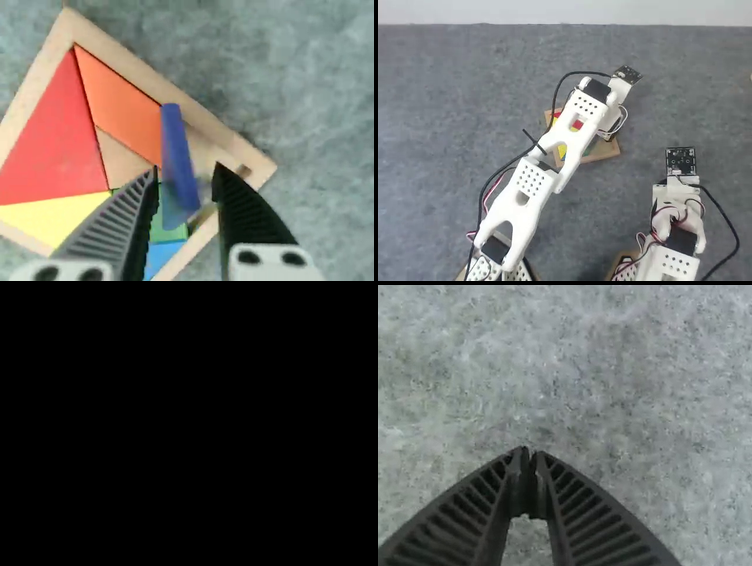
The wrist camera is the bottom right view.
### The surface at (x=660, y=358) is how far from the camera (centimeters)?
It's 17.5 centimeters away.

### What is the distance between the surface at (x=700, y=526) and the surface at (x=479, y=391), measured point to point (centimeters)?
I get 9.6 centimeters.

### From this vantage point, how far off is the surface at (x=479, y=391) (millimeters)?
Estimated at 153 millimeters.

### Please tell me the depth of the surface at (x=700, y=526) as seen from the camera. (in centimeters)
It's about 16.4 centimeters away.

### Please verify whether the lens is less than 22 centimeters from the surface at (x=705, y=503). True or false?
True

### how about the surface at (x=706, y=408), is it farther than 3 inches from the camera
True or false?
True

